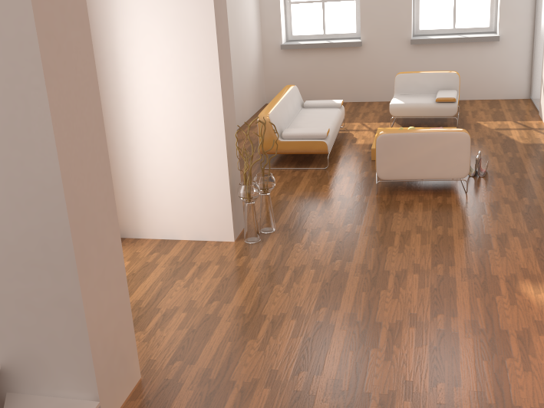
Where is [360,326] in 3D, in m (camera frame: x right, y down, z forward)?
(0.59, 0.82, 4.59)

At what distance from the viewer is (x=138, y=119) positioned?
19.3ft

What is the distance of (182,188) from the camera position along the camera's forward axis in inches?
237

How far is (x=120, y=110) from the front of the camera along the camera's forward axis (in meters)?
5.89

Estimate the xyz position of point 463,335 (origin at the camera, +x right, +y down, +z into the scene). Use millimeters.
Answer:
(1229, 843, 4403)

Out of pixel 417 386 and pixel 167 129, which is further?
pixel 167 129

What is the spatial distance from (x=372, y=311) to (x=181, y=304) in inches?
54.9

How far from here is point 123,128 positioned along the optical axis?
5939 millimetres

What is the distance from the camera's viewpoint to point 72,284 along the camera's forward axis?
3.42 m

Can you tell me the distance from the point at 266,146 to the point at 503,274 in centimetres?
357

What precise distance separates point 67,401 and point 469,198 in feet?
14.7

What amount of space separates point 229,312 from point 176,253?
122 cm

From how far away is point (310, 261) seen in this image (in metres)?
5.60

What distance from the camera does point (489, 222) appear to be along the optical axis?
6.14 m

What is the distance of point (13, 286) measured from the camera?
351cm

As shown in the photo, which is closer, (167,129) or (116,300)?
(116,300)

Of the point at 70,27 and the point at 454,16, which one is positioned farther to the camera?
the point at 454,16

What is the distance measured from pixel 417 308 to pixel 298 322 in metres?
0.84

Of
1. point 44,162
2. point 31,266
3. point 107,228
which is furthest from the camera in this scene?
point 107,228

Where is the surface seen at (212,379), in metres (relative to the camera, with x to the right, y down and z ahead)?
(-0.36, 1.06, 4.11)

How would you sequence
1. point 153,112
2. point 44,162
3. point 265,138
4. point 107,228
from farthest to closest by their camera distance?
point 265,138, point 153,112, point 107,228, point 44,162

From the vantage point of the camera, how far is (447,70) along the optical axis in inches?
387

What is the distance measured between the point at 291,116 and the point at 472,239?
3.62 metres
